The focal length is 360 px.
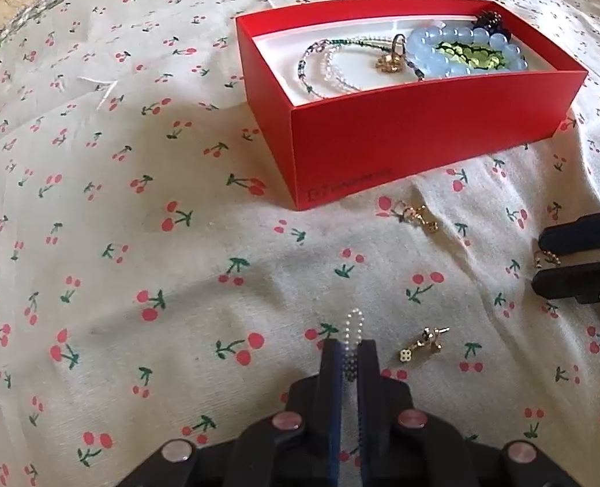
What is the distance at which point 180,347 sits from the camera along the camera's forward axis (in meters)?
0.13

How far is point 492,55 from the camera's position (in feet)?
0.56

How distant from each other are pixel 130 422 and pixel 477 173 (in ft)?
0.67

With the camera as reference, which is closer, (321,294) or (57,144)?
(321,294)

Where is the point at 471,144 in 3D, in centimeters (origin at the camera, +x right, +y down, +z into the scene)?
(8.7, -5.2, 16.4)

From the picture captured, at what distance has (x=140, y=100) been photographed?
0.19m

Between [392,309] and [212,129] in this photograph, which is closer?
[392,309]

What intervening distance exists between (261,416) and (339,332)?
0.145 ft

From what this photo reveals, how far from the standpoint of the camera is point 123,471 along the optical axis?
0.347 feet

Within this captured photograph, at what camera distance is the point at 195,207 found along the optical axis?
0.15m

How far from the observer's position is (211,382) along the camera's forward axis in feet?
0.40

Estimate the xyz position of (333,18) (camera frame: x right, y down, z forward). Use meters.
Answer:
(0.015, -0.128, 0.172)

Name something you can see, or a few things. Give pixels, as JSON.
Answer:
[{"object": "small pearl ring", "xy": [355, 323]}]

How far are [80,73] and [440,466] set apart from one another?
31.4 centimetres

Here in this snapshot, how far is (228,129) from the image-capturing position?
0.599 feet

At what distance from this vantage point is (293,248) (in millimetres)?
142

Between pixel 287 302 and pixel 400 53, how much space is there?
140mm

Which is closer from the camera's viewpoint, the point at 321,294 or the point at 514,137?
the point at 321,294
